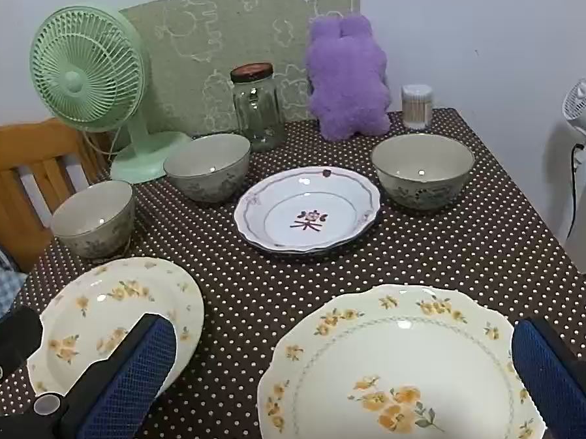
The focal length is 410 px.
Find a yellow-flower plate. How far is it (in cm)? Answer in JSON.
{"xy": [396, 410], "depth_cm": 27.8}
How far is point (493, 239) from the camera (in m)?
0.456
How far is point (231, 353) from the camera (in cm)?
36.1
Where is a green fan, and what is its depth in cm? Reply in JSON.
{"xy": [87, 62], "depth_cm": 45.0}
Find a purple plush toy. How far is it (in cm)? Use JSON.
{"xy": [345, 60], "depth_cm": 61.6}
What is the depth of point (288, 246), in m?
0.436
